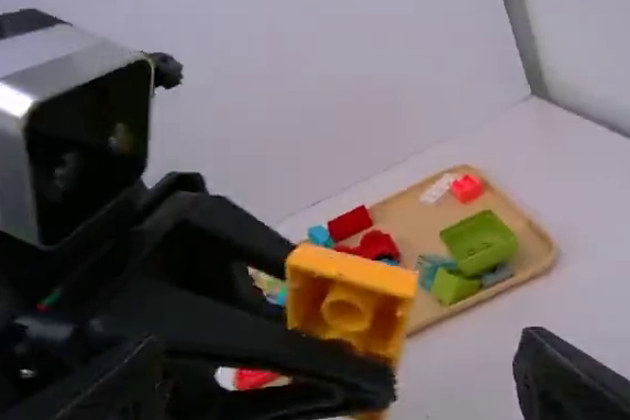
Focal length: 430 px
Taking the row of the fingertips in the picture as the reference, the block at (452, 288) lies above it.
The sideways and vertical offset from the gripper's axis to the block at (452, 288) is 11 centimetres to the right and 20 centimetres down.
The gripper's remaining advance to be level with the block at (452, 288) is 28 centimetres.
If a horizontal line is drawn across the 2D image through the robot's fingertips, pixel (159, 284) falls above it.
